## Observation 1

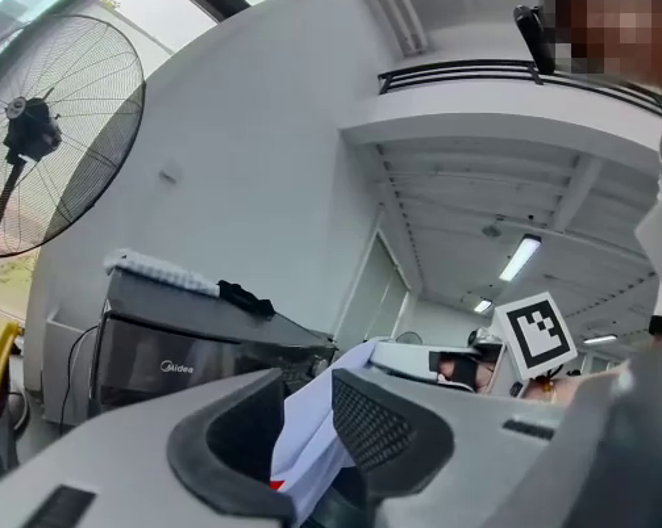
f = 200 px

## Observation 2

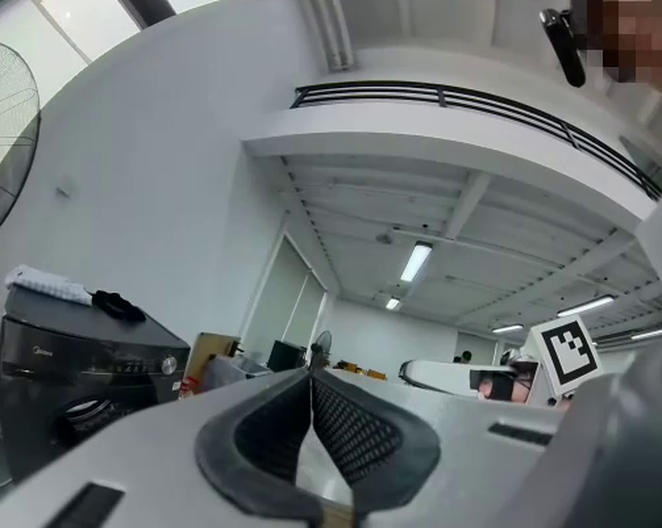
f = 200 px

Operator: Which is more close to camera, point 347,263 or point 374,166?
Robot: point 374,166
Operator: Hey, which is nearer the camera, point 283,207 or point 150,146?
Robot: point 150,146
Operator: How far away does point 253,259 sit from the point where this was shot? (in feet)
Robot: 7.0 feet
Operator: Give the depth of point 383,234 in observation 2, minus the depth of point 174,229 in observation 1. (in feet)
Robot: 4.8 feet
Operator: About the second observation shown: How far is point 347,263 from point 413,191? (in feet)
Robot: 8.2 feet
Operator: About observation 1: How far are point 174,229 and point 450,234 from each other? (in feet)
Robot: 10.9 feet
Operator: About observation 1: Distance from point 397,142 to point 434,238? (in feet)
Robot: 6.2 feet
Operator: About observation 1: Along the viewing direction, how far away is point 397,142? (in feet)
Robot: 5.9 feet
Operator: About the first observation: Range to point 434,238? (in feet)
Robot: 10.4 feet
